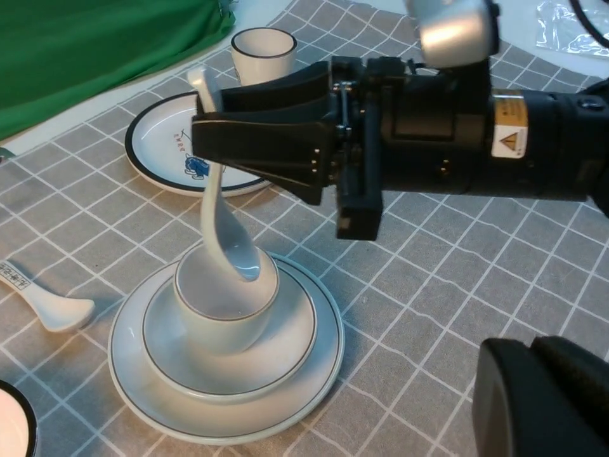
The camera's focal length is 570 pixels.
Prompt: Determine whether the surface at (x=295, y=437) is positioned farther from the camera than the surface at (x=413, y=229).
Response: No

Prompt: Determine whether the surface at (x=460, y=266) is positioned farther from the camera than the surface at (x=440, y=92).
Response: Yes

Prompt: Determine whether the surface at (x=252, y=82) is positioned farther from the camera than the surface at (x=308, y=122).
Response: Yes

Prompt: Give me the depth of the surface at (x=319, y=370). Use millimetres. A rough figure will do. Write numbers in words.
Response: Four hundred thirty-six millimetres

